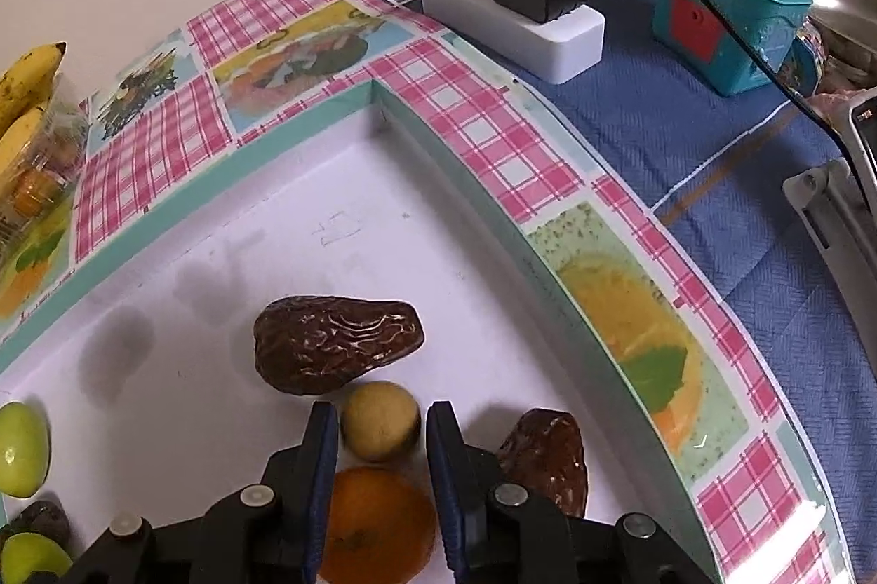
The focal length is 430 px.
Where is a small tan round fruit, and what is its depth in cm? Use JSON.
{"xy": [381, 420], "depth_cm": 11.2}
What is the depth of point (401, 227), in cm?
16.7
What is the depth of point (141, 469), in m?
0.156
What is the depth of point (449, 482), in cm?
8.2
